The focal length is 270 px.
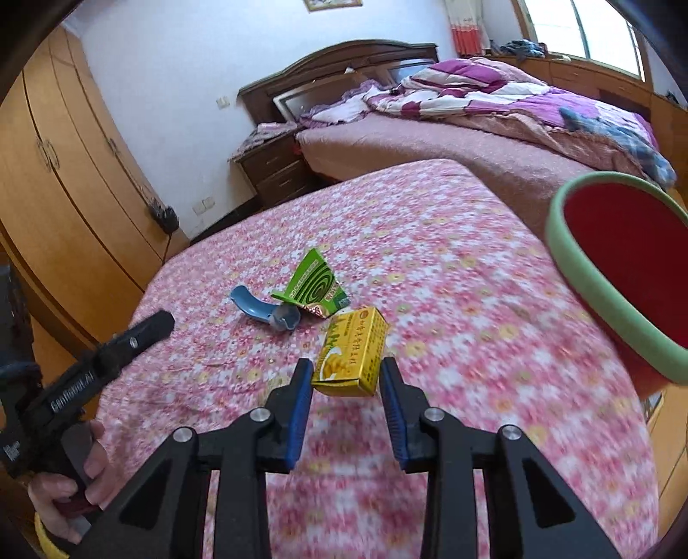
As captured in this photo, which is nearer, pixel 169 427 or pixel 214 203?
pixel 169 427

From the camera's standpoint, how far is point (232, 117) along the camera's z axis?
1.471 m

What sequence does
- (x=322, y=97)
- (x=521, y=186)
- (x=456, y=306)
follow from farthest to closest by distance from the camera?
(x=322, y=97)
(x=521, y=186)
(x=456, y=306)

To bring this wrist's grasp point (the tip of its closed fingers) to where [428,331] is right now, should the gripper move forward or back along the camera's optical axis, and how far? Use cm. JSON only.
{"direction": "forward", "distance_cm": 3.6}

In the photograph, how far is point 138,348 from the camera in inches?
4.84

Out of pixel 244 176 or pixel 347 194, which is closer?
pixel 347 194

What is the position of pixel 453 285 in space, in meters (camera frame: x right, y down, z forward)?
(0.079, -0.010, 0.182)

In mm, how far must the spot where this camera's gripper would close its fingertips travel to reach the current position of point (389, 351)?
45

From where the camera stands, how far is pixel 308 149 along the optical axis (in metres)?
1.455

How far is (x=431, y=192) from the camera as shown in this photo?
28.0cm

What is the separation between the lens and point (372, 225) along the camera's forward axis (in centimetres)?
27.0

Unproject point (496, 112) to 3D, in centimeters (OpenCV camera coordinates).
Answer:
(48.2, -59.3, 57.5)

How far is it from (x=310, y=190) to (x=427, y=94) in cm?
102.7

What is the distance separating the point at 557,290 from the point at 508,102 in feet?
4.088

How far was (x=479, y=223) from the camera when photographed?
21.7 cm

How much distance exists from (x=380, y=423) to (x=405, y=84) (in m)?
1.940

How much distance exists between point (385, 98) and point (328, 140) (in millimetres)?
621

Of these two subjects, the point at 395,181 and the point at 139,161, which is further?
the point at 139,161

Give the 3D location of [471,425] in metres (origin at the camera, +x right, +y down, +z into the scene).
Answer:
(0.066, 0.066, 0.116)

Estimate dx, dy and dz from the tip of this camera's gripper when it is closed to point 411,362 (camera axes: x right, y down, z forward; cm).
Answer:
(3.9, 0.2, 2.5)

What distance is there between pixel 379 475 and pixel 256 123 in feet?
7.030

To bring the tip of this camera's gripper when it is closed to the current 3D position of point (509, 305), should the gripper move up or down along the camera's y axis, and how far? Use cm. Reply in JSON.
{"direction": "up", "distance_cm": 3.2}

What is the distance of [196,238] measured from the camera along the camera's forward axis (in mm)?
1821

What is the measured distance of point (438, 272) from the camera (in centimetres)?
19.5

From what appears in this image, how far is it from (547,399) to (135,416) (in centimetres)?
36.1

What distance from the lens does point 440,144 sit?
0.691 m

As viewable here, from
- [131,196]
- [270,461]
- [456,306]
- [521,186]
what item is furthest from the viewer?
[131,196]
